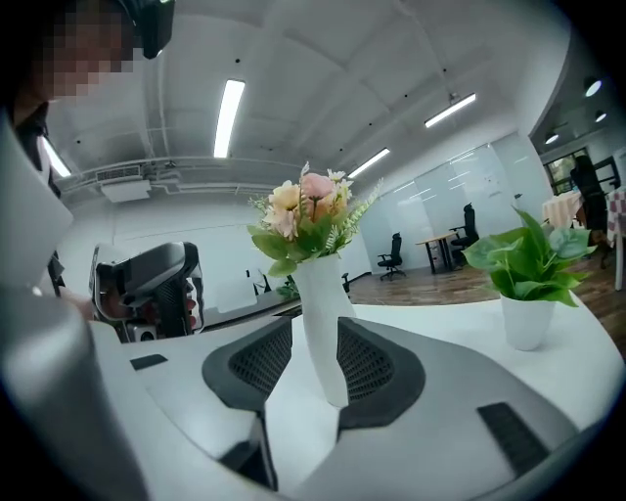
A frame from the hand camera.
distance from camera to pixel 252,123?
[1] 6.2 ft
[2] 10.1 ft
1
If I'm looking through this camera, how far away is pixel 226,179?
[1] 4.8 ft
[2] 8.1 ft
2
is pixel 350,143 more distant from the lens than pixel 388,121
[1] Yes
[2] No
1
What's the camera depth reading for pixel 344,256?
[1] 6.3 ft
[2] 3.3 ft
[3] 11.8 ft
3
How far from the camera would you say pixel 224,145 is?
[1] 3.1 ft
[2] 7.6 ft
[3] 4.9 ft
3
What's the depth of pixel 377,216 in this frame?
[1] 8.0 ft
[2] 5.5 ft
[3] 11.8 ft
[4] 3.7 ft
3
